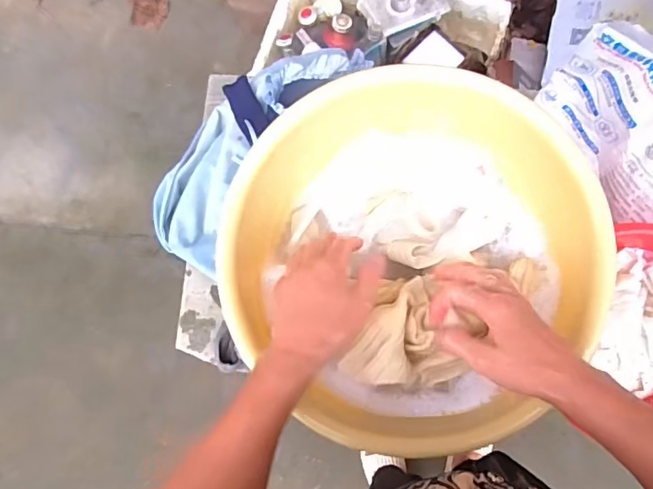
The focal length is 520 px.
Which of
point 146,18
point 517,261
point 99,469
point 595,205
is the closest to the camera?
point 595,205

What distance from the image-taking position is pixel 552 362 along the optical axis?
1.336ft

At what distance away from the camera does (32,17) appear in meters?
1.872

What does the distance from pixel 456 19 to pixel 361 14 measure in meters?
0.280

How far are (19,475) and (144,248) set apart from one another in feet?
2.255

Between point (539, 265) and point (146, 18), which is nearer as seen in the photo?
point (539, 265)

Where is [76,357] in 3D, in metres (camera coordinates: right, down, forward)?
(-0.698, 0.317, 1.520)

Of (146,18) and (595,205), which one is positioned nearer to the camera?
(595,205)

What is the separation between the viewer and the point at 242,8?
166.1cm

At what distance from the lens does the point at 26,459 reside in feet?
4.850

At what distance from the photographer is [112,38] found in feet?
5.881

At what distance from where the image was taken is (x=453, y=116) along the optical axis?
60.1cm

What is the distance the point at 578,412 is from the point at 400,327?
0.163 meters

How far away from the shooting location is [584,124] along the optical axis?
2.886 ft

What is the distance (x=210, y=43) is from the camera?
171.7 centimetres

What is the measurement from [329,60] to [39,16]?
140.3cm

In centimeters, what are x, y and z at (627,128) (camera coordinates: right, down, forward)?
(47.2, -18.1, 79.1)

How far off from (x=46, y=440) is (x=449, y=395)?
1374mm

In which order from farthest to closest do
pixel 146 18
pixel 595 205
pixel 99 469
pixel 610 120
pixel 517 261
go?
1. pixel 146 18
2. pixel 99 469
3. pixel 610 120
4. pixel 517 261
5. pixel 595 205

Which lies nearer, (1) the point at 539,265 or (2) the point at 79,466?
(1) the point at 539,265

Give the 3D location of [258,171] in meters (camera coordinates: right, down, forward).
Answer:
(-0.068, -0.075, 0.541)

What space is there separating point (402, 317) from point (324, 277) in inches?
3.29

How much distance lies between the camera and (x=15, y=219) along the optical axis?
1645 mm
